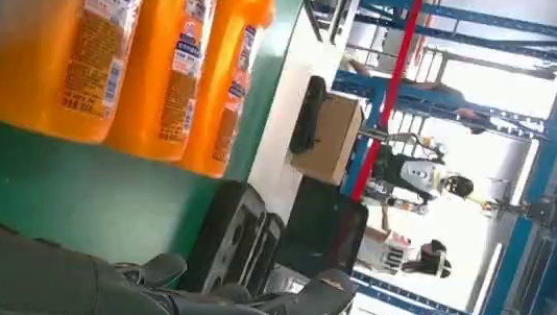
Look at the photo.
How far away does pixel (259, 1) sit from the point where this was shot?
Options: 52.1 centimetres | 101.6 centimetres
52.1 centimetres
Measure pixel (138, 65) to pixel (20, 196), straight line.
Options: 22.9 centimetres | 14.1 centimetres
14.1 centimetres
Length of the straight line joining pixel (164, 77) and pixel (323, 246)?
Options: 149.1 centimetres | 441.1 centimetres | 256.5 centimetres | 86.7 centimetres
149.1 centimetres
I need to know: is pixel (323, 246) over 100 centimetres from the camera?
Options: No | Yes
Yes
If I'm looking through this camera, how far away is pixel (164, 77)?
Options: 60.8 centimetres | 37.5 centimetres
37.5 centimetres
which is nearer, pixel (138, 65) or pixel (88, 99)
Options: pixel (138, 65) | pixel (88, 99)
pixel (88, 99)
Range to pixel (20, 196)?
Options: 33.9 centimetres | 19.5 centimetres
33.9 centimetres
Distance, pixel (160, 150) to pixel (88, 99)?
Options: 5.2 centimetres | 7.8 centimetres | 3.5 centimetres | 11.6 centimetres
11.6 centimetres
